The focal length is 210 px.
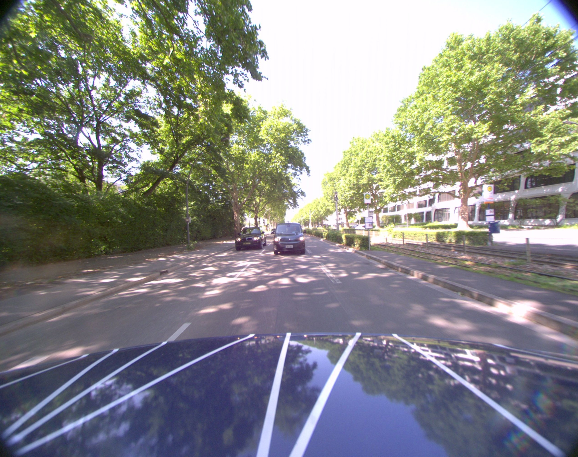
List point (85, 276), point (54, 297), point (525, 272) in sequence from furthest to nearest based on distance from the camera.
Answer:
1. point (85, 276)
2. point (525, 272)
3. point (54, 297)

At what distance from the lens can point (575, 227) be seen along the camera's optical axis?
20208 mm

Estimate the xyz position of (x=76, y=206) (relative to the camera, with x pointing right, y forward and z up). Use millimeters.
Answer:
(-10392, 10111, 1093)

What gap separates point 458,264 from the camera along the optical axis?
8024mm

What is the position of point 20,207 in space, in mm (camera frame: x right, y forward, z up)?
(-10771, 8290, 825)

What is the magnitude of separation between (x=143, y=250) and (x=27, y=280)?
8383 mm

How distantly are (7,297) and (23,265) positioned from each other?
5.60m

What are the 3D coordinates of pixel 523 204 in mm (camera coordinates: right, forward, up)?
(29512, 26005, 3058)

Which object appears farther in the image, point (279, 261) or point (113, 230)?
point (113, 230)

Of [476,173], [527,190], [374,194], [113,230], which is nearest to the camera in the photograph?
[113,230]

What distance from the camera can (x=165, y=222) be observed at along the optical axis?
57.3 feet

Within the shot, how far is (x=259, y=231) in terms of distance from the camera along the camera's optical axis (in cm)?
1666

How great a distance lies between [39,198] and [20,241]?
184cm

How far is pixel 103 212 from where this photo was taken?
1194 cm

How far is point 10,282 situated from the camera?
695 cm

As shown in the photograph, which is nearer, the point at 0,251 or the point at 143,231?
the point at 0,251

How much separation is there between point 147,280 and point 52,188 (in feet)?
24.8

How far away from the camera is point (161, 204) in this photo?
16.6 meters

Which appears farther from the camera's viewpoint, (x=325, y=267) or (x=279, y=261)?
(x=279, y=261)

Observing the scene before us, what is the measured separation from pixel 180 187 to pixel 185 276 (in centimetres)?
1381

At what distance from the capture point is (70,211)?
977 centimetres

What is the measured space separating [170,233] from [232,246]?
17.9ft

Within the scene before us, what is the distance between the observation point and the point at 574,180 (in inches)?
976
